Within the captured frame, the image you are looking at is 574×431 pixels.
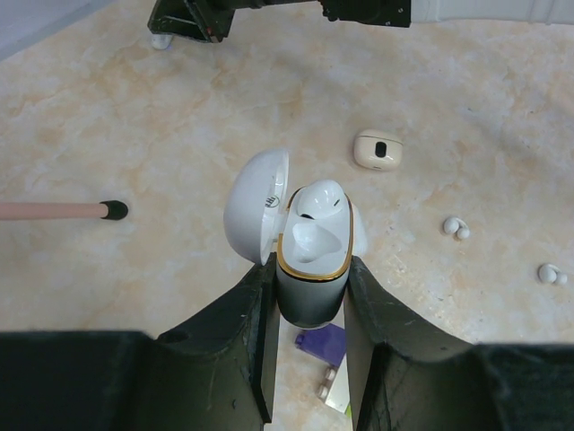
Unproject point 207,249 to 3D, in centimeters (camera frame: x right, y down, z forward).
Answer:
(-8.0, 3.4, 39.7)

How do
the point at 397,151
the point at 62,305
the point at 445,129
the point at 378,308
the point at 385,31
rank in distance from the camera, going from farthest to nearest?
the point at 385,31
the point at 445,129
the point at 397,151
the point at 62,305
the point at 378,308

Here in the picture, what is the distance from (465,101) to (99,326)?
479 mm

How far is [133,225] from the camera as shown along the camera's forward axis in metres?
0.402

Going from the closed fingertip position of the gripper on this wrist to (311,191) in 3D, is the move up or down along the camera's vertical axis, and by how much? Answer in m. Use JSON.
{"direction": "up", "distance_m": 0.027}

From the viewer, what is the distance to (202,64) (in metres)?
0.471

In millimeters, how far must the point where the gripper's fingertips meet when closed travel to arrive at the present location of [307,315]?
31

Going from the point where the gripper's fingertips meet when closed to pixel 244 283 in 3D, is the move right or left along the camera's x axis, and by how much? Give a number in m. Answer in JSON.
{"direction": "left", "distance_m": 0.021}

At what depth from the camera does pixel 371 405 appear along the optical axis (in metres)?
0.069

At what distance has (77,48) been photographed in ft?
1.542

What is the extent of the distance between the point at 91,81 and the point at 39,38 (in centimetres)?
9.0

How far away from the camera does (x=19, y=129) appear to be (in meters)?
0.432

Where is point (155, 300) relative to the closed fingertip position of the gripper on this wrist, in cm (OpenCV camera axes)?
(-13.5, 6.2, 23.0)

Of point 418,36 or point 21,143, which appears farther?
point 418,36

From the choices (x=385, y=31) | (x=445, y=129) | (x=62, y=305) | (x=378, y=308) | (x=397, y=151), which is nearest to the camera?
(x=378, y=308)

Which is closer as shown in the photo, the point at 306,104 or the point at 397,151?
the point at 397,151

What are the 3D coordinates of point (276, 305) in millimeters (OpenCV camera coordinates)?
(-3, 29, 123)

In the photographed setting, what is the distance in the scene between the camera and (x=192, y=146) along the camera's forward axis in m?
0.434

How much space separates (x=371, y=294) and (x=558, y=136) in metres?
0.494

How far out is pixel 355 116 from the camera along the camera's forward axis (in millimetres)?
457

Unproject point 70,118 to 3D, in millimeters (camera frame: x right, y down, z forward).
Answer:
(-239, -107, 439)

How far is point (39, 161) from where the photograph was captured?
0.421m

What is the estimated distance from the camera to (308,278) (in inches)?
4.30

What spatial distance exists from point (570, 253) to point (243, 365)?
47.3 cm

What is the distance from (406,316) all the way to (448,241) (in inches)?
14.05

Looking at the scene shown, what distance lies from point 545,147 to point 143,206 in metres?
0.474

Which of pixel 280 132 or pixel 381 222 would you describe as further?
pixel 280 132
